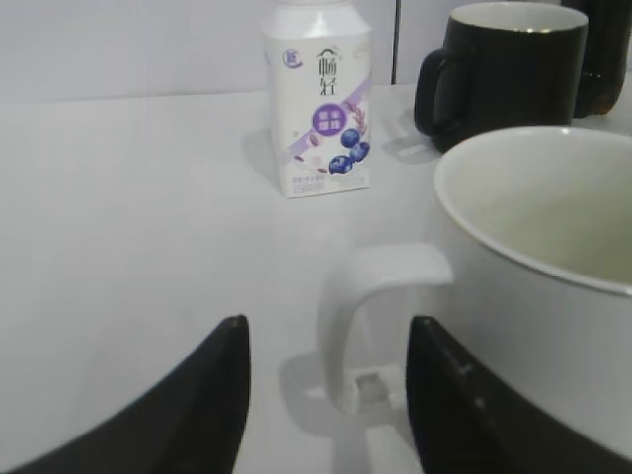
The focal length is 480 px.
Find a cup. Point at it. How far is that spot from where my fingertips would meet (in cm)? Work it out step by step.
Where the fingertips would meet: at (327, 363), depth ≈ 12.0 cm
Cup: at (506, 71), depth ≈ 28.5 cm
Forward = object depth - fingertip depth = 28.5 - 12.0 = 16.5 cm
Right of the fingertips ≈ 10.8 cm
Down from the fingertips ≈ -12.2 cm
Distance = √(forward² + right² + down²) = √(16.5² + 10.8² + (-12.2)²) = 23.2 cm
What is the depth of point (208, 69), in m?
0.446
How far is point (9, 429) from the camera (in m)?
0.167
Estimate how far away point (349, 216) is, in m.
0.271
